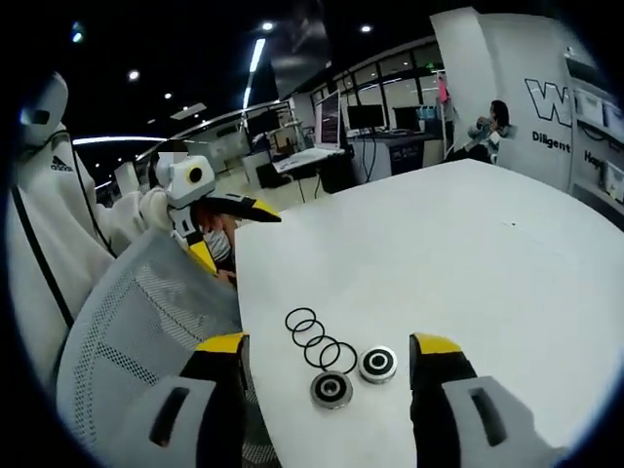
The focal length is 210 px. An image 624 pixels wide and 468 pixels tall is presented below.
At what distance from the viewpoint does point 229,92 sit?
351.0cm

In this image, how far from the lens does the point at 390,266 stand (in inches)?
12.80

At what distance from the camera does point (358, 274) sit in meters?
0.33

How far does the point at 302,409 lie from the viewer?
0.530ft

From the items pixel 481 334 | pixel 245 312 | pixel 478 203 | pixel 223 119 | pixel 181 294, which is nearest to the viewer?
pixel 481 334

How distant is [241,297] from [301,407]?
0.22 m

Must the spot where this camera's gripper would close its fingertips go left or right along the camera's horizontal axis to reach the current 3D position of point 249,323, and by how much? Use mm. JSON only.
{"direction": "left", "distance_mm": 112}

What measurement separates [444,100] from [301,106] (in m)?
4.10

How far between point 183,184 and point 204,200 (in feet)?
0.15

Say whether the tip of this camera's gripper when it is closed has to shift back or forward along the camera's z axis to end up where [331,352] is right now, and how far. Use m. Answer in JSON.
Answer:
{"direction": "forward", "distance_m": 0.095}

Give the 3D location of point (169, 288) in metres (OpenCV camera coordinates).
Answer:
(-0.211, 0.067, 0.224)

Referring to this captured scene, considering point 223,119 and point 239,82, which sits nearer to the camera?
point 239,82

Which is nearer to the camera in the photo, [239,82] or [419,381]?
[419,381]

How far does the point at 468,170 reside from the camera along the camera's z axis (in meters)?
0.69

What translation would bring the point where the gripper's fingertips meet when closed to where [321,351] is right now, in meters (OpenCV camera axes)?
(-0.004, 0.073, 0.098)

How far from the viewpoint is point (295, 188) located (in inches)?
133.19

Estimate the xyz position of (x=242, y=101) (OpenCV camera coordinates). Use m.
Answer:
(-2.047, -3.574, 4.212)

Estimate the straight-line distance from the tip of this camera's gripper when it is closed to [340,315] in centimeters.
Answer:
14.8

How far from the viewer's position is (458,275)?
0.881 feet

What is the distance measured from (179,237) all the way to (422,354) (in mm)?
291

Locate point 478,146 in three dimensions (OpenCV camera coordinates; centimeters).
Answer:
(148.9, -88.0, 139.1)

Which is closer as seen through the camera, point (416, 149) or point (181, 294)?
point (181, 294)

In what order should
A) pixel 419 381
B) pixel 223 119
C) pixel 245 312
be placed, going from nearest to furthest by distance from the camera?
1. pixel 419 381
2. pixel 245 312
3. pixel 223 119

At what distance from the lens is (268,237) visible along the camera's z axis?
499 millimetres

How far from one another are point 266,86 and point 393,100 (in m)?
2.91

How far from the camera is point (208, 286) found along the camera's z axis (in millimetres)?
301

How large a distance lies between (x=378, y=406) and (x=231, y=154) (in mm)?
5922
